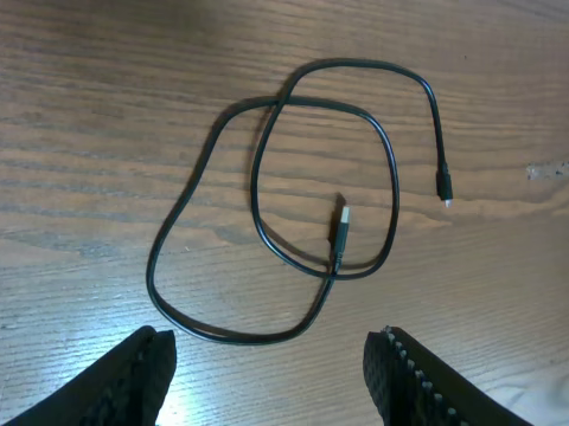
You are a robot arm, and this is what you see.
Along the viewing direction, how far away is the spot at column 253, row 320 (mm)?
263 mm.
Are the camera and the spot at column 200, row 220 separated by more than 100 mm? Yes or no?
Yes.
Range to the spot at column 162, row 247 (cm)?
23.3 cm.
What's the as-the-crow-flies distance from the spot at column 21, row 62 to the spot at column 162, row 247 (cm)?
12.4 cm.
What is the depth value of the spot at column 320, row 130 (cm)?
27.5 cm.
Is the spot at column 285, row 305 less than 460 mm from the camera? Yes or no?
Yes.
